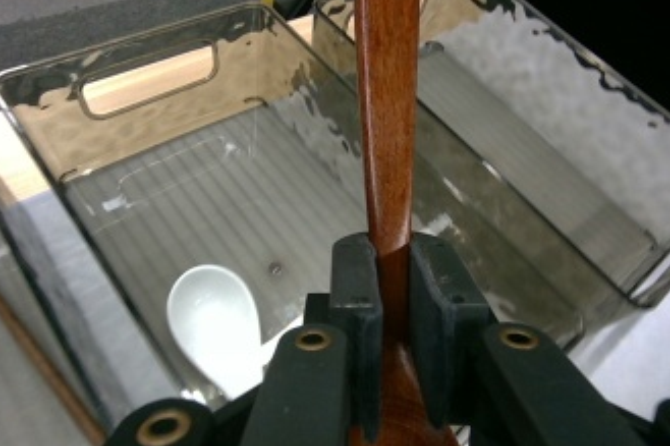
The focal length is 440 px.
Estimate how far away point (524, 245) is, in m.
0.23
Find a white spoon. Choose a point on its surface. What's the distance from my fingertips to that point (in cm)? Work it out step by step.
Where the fingertips would meet: pixel (389, 267), depth ≈ 11.4 cm
White spoon: pixel (216, 320), depth ≈ 22.4 cm
Ahead = object depth - fingertip depth = 22.4 - 11.4 = 11.0 cm
Right of the fingertips ≈ -7.8 cm
Down from the fingertips ≈ 3.4 cm
Straight-line distance = √(ahead² + right² + down²) = √(11.0² + (-7.8)² + 3.4²) = 13.9 cm
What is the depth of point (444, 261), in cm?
8.8
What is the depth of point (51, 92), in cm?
22.9
